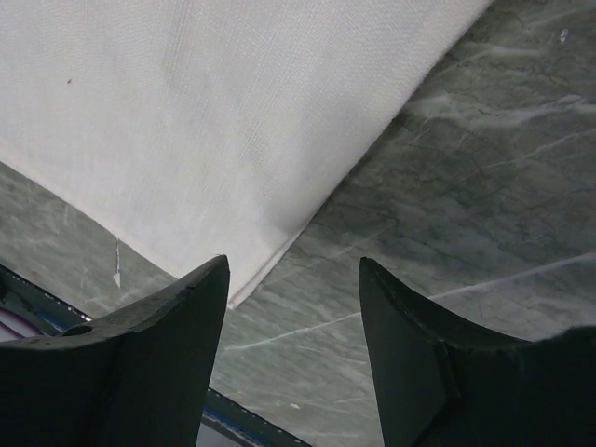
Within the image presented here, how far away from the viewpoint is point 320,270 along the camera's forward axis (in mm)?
183

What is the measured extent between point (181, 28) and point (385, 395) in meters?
0.134

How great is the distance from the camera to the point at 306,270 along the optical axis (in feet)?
0.613

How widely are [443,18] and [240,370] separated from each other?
0.289 metres

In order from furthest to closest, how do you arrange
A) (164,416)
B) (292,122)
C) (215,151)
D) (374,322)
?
(215,151)
(292,122)
(374,322)
(164,416)

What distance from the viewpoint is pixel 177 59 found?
133 mm

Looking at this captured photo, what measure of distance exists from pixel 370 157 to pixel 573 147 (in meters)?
0.061

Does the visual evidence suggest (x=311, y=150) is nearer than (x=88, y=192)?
Yes

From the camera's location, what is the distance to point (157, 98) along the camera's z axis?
0.148 m

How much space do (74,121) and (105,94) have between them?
1.26 inches

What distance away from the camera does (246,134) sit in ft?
0.477

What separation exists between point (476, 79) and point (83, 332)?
11.7cm

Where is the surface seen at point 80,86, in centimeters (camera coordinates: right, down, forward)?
(-9.9, -6.0, 15.9)

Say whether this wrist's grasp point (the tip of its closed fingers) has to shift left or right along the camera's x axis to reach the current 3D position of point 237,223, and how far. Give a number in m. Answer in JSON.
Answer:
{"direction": "left", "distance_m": 0.029}

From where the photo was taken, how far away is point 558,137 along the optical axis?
0.105 metres

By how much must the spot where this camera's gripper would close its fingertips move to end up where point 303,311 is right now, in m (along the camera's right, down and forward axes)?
(0.004, 0.034, 0.063)

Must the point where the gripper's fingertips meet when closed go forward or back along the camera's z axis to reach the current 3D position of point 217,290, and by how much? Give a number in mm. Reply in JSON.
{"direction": "back", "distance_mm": 21}

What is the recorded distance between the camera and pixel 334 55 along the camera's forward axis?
4.45 inches

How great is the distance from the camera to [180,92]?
0.143 meters

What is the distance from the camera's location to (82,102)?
16.6cm

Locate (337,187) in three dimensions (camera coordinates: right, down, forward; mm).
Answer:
(13, -13, 146)

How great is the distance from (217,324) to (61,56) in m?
0.130

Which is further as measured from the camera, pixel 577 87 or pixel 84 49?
pixel 84 49

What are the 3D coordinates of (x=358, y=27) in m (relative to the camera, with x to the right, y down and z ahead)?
(0.016, -0.056, 0.105)

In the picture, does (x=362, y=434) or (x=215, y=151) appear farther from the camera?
(x=362, y=434)

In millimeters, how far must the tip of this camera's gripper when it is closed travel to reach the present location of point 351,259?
34

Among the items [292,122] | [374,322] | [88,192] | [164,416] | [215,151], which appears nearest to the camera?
[164,416]
